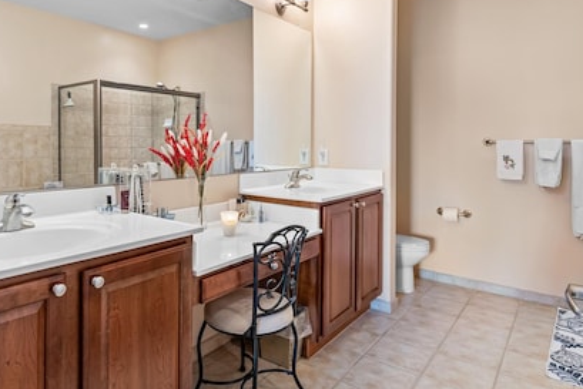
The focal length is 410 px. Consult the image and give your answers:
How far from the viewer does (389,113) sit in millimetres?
3013

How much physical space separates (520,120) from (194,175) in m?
2.62

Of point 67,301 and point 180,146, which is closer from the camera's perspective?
point 67,301

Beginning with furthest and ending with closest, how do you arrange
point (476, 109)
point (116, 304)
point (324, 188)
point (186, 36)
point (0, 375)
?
point (476, 109) → point (324, 188) → point (186, 36) → point (116, 304) → point (0, 375)

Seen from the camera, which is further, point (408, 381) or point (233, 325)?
point (408, 381)

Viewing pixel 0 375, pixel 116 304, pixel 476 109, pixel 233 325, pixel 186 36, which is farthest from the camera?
pixel 476 109

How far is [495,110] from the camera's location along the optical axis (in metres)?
3.50

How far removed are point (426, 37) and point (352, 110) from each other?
1.16m

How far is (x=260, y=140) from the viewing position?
273 cm

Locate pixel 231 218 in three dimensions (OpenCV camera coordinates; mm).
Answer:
(-322, 123, 2115)

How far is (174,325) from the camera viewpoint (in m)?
1.43

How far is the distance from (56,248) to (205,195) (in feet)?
3.31

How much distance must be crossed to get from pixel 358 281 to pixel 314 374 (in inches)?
28.5

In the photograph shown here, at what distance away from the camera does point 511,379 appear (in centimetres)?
236

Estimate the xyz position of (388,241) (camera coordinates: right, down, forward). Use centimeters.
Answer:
(68, 33, 316)

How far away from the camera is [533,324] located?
3.09 meters

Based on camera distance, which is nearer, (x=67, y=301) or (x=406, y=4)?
(x=67, y=301)

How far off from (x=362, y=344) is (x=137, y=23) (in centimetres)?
224

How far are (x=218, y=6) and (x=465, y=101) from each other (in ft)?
7.45

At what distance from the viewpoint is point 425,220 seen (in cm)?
389

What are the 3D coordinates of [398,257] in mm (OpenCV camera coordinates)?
(830, 494, 3505)

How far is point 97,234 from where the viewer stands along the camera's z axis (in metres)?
1.44

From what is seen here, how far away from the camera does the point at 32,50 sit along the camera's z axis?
4.73 feet
